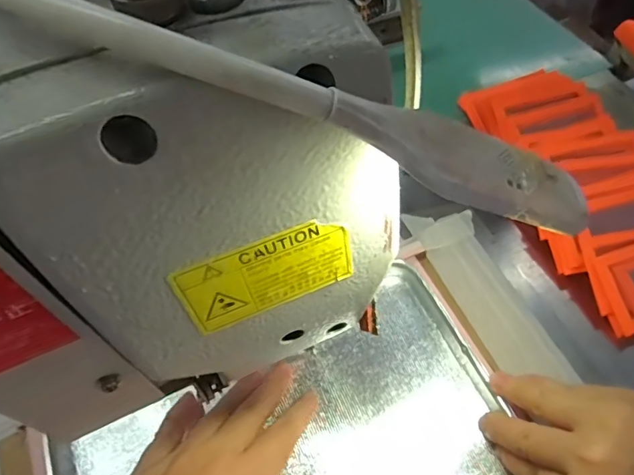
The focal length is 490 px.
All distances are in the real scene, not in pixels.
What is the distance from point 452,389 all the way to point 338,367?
8.0 cm

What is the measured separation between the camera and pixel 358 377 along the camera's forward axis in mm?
334

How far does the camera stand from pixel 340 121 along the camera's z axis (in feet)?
0.44

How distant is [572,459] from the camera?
0.22 m

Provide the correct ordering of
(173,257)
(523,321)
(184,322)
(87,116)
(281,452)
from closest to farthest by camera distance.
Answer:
(87,116), (173,257), (184,322), (281,452), (523,321)

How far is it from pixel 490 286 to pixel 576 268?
0.07m

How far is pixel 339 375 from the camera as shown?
33.5 centimetres

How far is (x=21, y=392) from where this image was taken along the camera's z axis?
0.19m

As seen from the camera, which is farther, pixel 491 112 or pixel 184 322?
pixel 491 112

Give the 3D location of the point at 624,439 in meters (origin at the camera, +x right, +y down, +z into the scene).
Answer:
(0.147, 0.097, 0.210)

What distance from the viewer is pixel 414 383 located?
32.8cm

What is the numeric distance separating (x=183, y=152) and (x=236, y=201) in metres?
0.02

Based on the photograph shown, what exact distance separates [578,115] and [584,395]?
1.061 feet

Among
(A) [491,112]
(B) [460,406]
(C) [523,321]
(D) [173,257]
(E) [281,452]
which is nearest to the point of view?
(D) [173,257]

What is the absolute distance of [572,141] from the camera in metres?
0.43

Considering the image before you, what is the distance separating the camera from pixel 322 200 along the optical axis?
0.17 meters

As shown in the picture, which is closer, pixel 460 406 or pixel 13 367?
pixel 13 367

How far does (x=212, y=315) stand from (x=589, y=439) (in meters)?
0.19

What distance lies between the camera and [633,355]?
1.090 feet

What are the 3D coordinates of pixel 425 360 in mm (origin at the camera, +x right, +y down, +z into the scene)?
(77, 87, 334)

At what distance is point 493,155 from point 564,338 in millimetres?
241

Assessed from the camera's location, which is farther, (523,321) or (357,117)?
(523,321)

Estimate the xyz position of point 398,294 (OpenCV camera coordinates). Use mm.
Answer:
(62, 43, 363)
